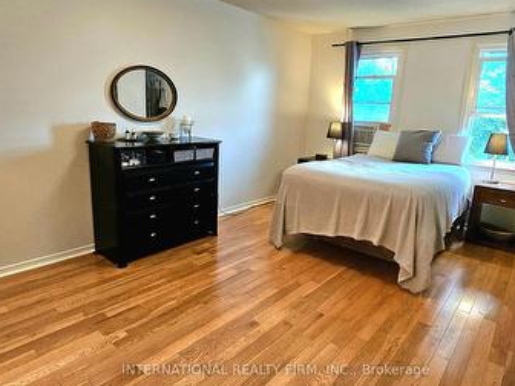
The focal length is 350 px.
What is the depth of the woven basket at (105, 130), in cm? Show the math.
Edge pixels: (90, 130), (116, 130)
True size ≈ 20.1 cm
Size in the image = 116 - 90 = 26 px
Depth = focal length × true size / size in the image = 350 × 20.1 / 26 = 270.6 cm
